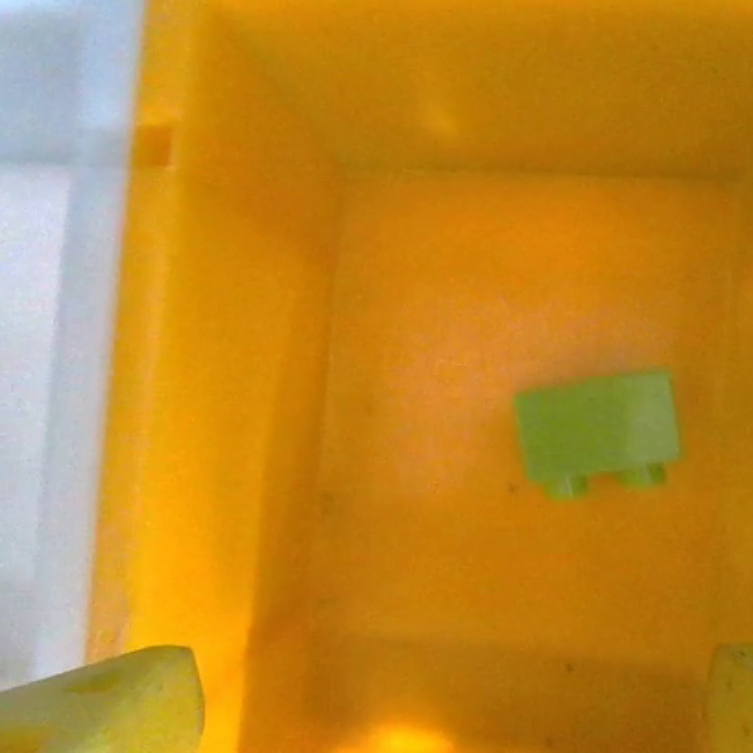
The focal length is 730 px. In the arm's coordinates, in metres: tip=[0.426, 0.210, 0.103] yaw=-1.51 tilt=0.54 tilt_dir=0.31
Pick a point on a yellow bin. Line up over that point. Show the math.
Yellow bin: pixel (432, 192)
Where the gripper would land: (502, 577)
Offset right in the image ≈ -0.015 m
Offset up in the image ≈ 0.095 m
Image right, in the arm's axes = (cos(yaw), sin(yaw)) = (cos(-1.51), sin(-1.51)) = (0.061, -0.998)
Image up, in the arm's axes = (-sin(yaw), cos(yaw)) = (0.998, 0.061)
Move = offset right × image right + offset up × image up = -0.015 × (0.061, -0.998) + 0.095 × (0.998, 0.061) = (0.094, 0.021) m
New position = tip + move = (0.426, 0.210) + (0.094, 0.021) = (0.520, 0.231) m
Length of the move = √(0.094² + 0.021²) = 0.096 m
Lined up before the move (within 0.02 m)? 0.096 ≥ 0.02, so no
